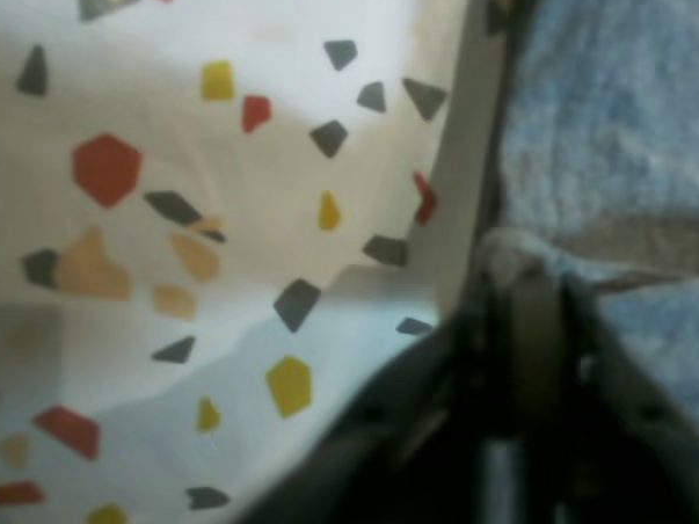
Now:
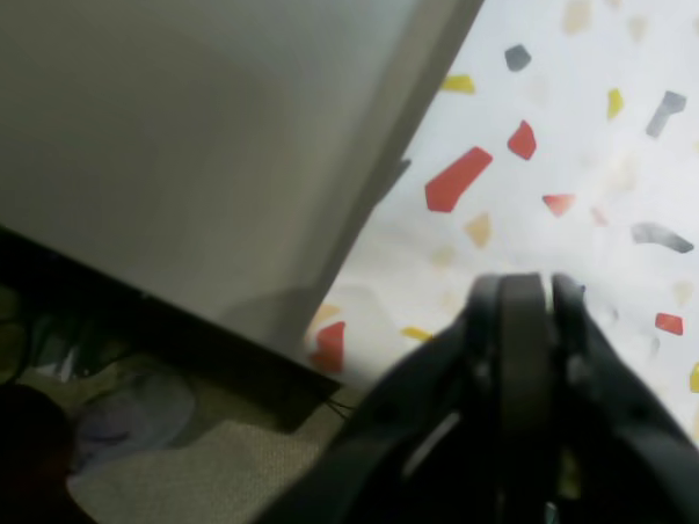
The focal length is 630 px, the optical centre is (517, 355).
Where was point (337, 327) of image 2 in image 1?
out of view
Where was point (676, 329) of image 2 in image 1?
[30, 498]
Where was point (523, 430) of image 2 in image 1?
moved
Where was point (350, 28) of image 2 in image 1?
out of view
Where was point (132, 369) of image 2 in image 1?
out of view
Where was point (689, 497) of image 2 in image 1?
on the gripper
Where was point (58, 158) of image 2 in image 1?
out of view
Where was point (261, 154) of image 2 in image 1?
out of view
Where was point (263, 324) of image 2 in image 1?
out of view
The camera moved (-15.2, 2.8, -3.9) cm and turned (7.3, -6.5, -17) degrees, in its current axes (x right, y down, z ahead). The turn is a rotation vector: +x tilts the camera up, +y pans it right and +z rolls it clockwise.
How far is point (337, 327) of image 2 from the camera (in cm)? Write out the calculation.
Match in image 1: out of view, so can't triangulate
Depth by eye ≈ 16.3 cm
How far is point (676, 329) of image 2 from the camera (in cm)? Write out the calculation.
Match in image 1: (30, 498)
Lens distortion: small
Corrected for the turn = (30, 498) rotated by (-7.3, 6.5, 17) degrees = (96, 437)
Parallax in x = 96 - 676 = -580 px
Pixels from centre = 96 - 517 = -421 px
Depth = (focal length × move right - pixels from centre × move ahead) / parallax = (630 × (-15.2) - (-421) × (-3.9)) / (-580) = (-9576 - 1641.9) / (-580) = -11217.9 / (-580) = 19.3 cm
